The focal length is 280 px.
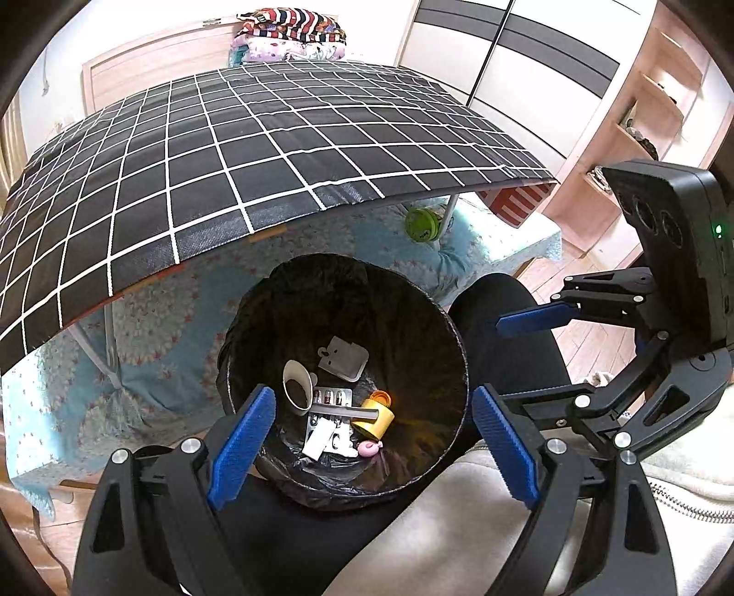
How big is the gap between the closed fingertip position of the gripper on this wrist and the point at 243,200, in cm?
14.2

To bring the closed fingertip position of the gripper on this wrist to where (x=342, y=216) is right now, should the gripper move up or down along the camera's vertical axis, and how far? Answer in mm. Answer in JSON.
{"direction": "up", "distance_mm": 101}

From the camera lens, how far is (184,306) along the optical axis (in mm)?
383

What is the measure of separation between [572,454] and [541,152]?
6.142 ft

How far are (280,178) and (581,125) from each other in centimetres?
175.9

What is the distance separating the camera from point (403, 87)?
39.9 centimetres

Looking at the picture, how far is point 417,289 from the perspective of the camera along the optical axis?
0.30 meters

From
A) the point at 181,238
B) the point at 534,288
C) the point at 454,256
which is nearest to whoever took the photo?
the point at 181,238

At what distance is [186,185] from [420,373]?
12.44 inches

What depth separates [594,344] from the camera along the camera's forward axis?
49.70 inches

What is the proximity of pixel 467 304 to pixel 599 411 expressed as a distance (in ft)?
1.23

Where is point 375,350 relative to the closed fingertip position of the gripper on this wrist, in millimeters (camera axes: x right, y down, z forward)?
(2, 20, 276)

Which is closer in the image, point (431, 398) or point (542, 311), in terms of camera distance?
point (542, 311)

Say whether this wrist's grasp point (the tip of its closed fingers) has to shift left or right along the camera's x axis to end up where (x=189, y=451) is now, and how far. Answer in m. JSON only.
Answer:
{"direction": "left", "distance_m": 0.055}

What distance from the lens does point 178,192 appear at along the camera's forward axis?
15.3 cm

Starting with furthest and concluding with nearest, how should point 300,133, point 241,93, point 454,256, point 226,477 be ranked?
point 454,256 > point 241,93 > point 300,133 > point 226,477

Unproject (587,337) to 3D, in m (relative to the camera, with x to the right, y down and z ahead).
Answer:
(1.224, 0.141, 1.276)

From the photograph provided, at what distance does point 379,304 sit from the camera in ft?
1.12

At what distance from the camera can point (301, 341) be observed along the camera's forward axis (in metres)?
0.39

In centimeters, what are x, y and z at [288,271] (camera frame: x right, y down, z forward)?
(-8.3, -4.0, 26.1)

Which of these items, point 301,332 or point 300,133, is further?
point 301,332

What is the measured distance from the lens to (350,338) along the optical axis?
1.376 feet

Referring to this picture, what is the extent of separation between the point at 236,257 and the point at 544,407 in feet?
1.58

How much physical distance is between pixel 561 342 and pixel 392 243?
3.736 ft

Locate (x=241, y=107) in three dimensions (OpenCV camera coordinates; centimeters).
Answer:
(-15.5, -24.0, 23.7)

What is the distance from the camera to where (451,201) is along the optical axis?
1.545 ft

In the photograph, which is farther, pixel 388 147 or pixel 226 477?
pixel 388 147
